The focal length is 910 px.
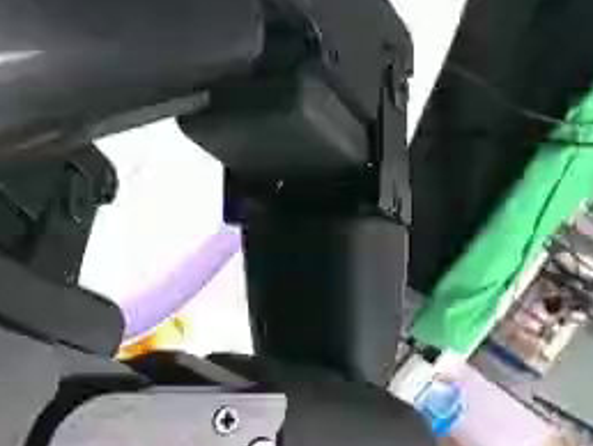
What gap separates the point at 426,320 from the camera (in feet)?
3.573

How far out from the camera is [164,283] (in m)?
0.441

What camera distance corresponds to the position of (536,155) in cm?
94.8

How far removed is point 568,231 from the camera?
1.564 metres

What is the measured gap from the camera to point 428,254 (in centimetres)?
107.3

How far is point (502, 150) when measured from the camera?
0.957 metres

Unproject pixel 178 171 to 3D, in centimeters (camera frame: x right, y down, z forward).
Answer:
(-5.1, -2.2, 39.4)

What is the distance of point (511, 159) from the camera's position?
37.90 inches

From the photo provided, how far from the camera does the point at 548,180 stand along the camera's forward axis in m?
0.974

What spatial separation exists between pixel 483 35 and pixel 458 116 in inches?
4.05

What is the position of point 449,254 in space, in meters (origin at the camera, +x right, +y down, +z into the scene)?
(0.178, 0.038, 1.068)

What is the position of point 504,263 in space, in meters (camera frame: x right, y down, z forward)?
(0.240, 0.048, 1.054)

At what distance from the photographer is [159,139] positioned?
1.197ft
